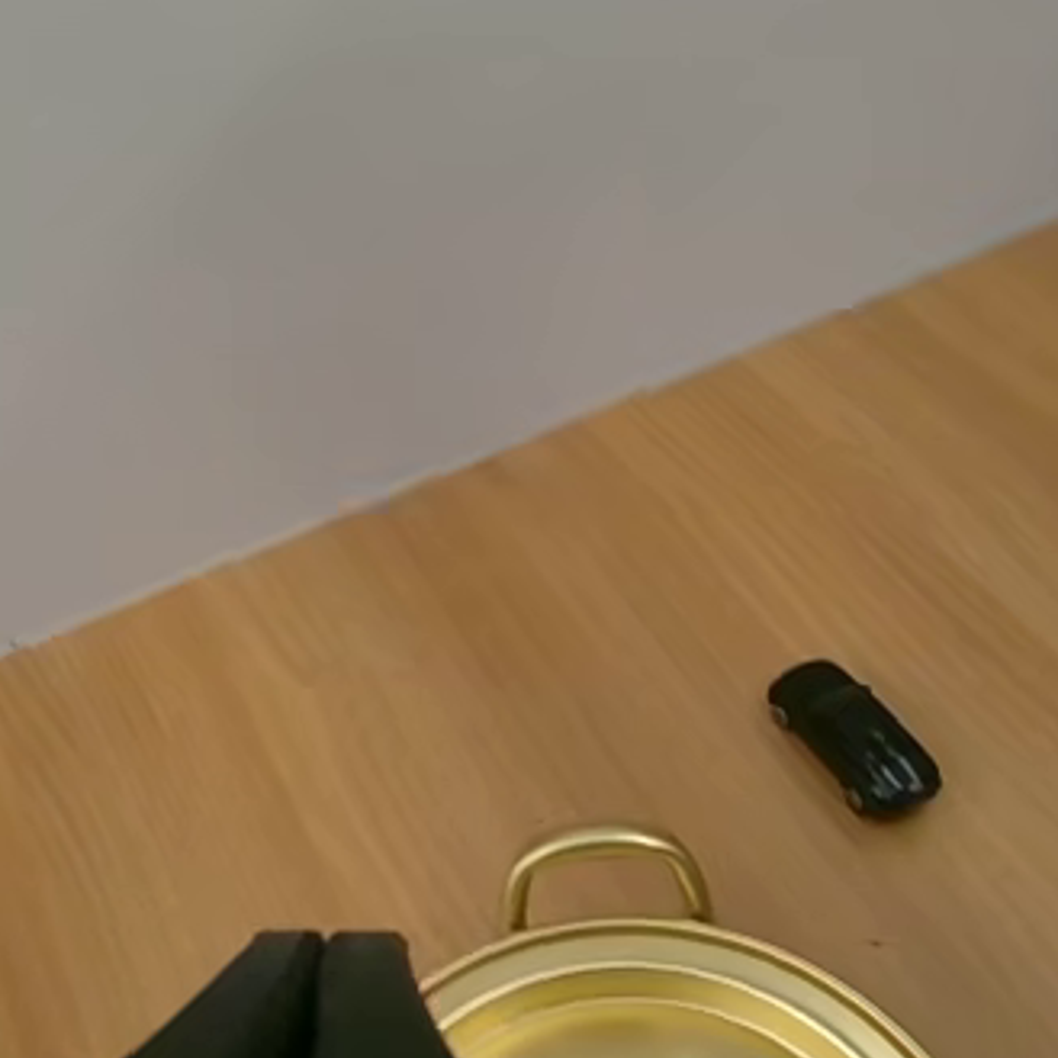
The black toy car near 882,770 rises 2.1cm from the table.
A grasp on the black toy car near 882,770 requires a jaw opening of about 2.8cm.
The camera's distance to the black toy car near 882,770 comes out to 40.3cm.
